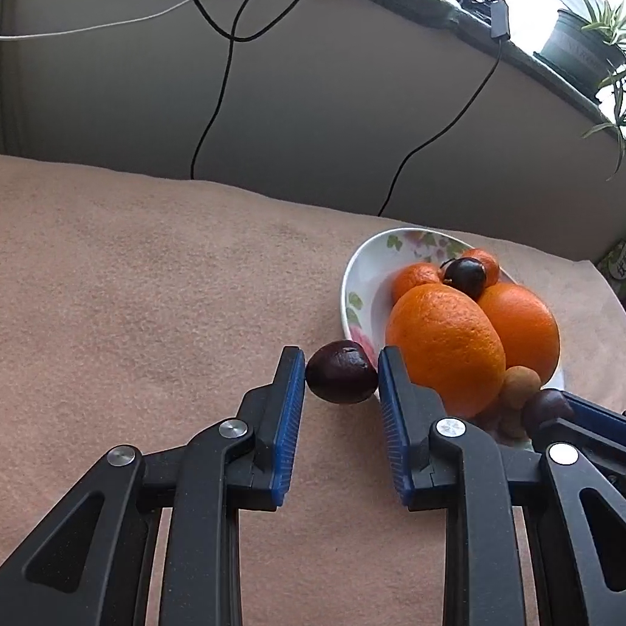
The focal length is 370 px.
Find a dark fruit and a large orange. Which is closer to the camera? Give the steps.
Dark fruit: pixel (340, 374), depth ≈ 12.1 cm
Large orange: pixel (448, 344), depth ≈ 16.1 cm
Comparison: 12.1 < 16.1
Closer: dark fruit
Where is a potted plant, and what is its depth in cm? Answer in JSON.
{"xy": [597, 53], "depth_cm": 41.4}
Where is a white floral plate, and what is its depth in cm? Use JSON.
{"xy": [367, 281], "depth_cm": 23.1}
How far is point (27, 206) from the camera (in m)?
0.178
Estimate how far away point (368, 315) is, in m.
0.218
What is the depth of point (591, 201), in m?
0.606
